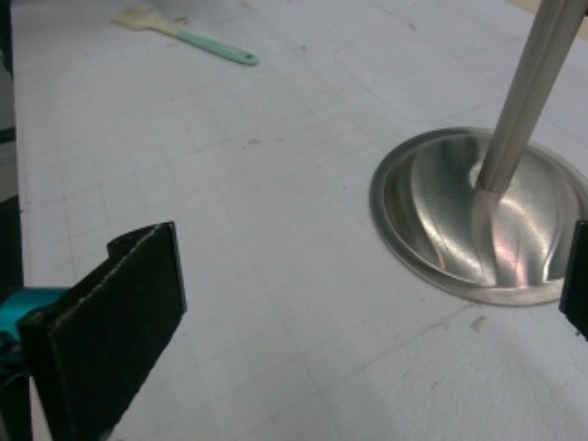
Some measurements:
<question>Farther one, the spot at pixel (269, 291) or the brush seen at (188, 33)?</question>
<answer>The brush seen at (188, 33)</answer>
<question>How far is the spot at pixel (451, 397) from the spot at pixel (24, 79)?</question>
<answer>44.3cm</answer>
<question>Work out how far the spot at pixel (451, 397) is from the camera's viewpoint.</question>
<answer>17.8cm</answer>
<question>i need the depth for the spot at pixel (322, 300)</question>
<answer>21.7cm</answer>
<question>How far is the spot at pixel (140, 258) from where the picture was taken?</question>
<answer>7.8cm</answer>
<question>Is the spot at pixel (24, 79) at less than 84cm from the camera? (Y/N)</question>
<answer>Y</answer>
